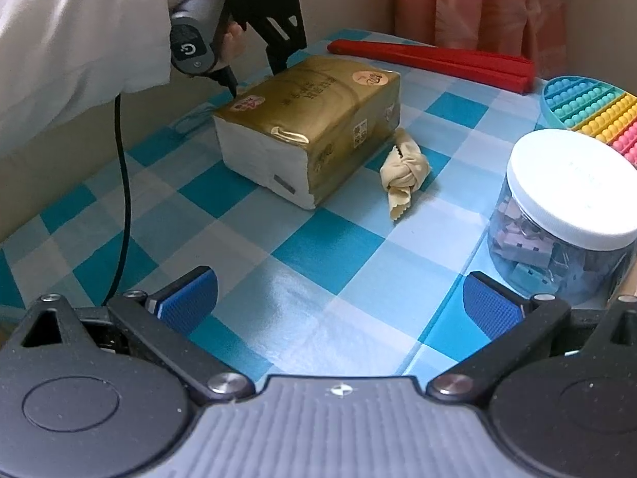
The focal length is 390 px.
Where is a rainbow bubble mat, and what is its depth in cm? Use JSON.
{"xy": [606, 114], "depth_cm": 36.8}
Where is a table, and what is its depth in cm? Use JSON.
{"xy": [334, 268], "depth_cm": 24.3}
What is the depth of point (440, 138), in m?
0.353
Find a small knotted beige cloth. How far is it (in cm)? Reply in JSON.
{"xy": [404, 171], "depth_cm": 27.8}
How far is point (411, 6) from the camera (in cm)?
64.9
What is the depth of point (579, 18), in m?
0.866
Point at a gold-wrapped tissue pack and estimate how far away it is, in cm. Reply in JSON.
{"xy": [309, 124], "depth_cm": 26.0}
